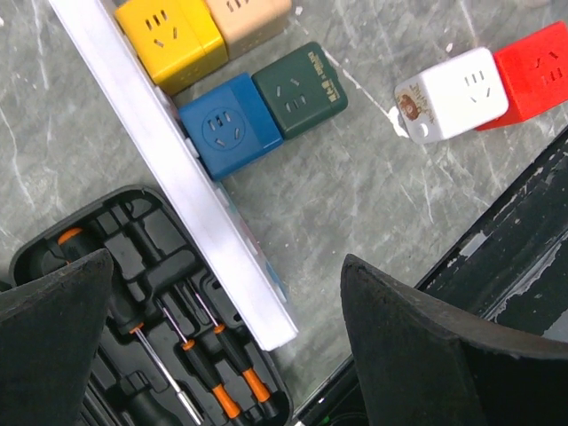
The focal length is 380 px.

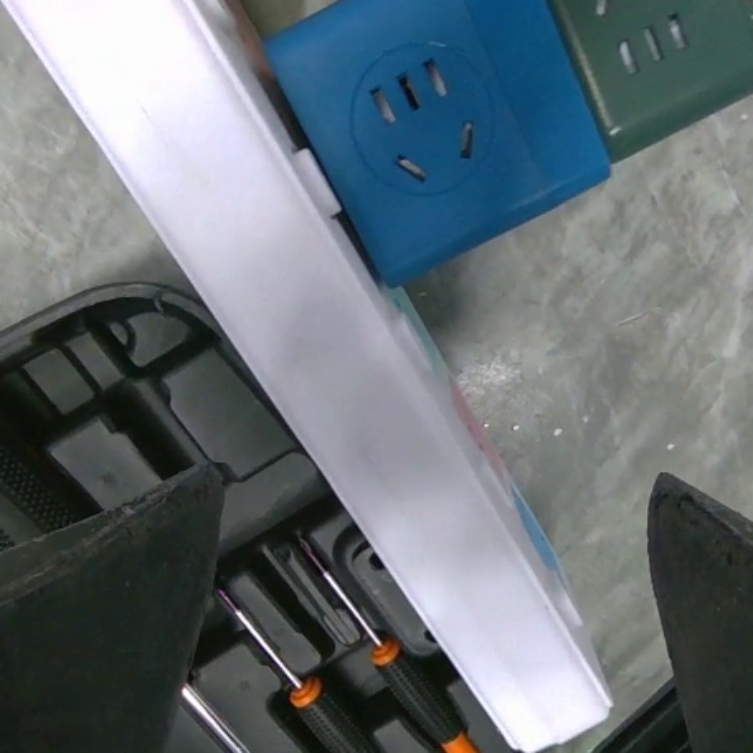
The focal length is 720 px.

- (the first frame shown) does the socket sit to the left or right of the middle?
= right
